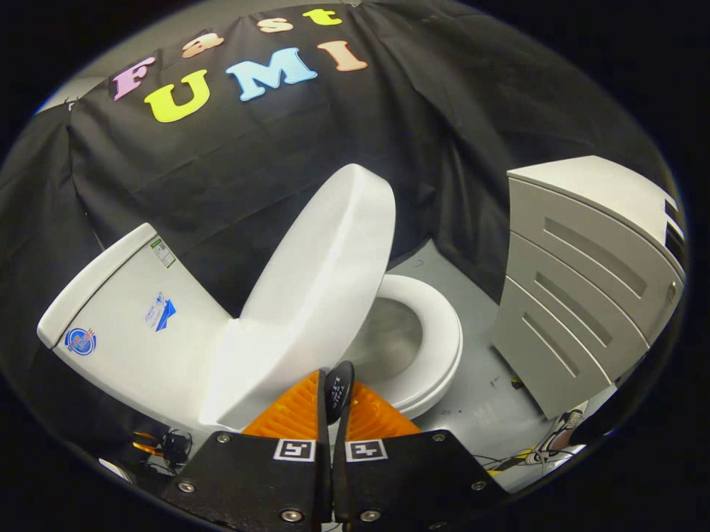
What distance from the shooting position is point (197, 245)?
879mm

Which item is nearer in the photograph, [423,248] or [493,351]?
[493,351]

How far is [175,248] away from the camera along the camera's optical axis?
84.3cm

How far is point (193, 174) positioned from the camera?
29.89 inches

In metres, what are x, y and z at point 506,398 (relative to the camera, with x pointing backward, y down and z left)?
(-0.412, 0.357, -0.376)

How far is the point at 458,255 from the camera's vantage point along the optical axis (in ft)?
3.238

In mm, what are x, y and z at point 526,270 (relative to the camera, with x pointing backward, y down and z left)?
(-371, 4, -323)

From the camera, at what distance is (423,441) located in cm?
6.0

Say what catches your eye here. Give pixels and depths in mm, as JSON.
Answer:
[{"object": "single toilet", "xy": [151, 325], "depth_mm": 244}, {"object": "grey floor", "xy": [484, 399], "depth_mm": 432}]

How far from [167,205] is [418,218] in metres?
1.157

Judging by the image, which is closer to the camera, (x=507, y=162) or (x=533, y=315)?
(x=533, y=315)

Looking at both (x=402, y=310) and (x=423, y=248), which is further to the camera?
(x=423, y=248)

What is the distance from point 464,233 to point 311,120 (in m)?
0.848

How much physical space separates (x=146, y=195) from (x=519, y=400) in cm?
149.9

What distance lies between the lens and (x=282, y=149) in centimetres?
83.3

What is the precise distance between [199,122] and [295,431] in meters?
1.151

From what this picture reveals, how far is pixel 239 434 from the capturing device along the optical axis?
0.194 feet

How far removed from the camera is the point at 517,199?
33.8cm
